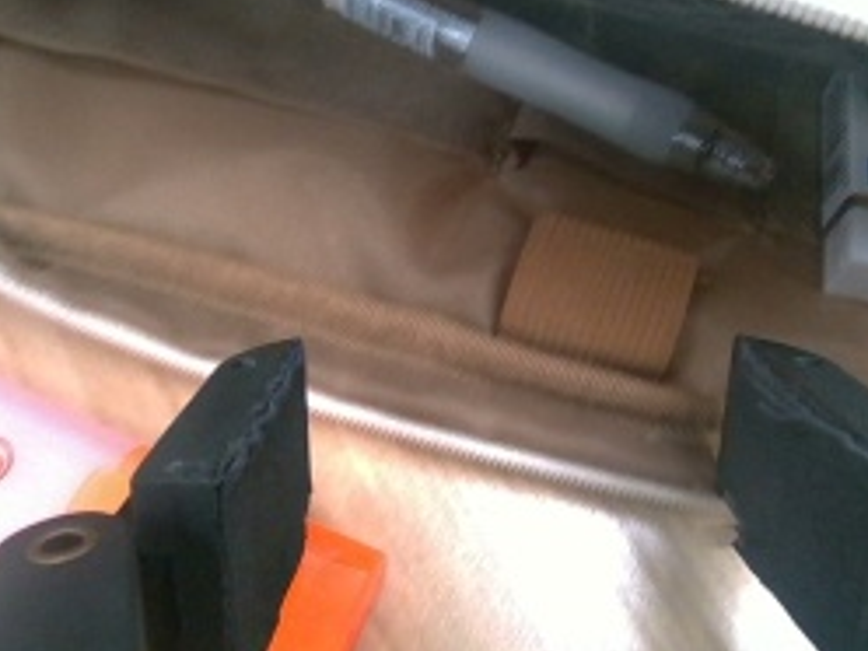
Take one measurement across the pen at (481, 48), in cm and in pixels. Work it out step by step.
Real size ≈ 1.1 cm
Endpoints: (469, 75), (497, 14)
Size in pixels = sqrt((497 - 469)^2 + (75 - 14)^2) = 67 px
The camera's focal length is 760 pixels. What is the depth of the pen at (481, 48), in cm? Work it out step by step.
Distance from the camera = focal length * real size / size in pixels = 760 * 1.1 / 67 = 12.5 cm
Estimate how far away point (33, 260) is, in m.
0.13
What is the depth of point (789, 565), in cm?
7.8
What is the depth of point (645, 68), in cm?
13.9
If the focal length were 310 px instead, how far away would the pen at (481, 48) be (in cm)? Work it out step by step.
Distance from the camera = focal length * real size / size in pixels = 310 * 1.1 / 67 = 5.1 cm
